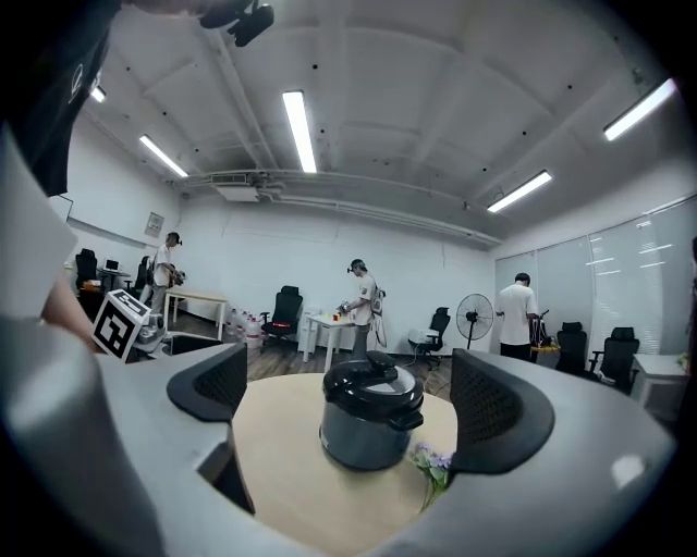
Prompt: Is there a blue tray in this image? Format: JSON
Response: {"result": false}

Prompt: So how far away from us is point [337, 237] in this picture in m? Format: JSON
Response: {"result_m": 3.42}

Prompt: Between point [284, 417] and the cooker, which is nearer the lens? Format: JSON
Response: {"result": "cooker"}

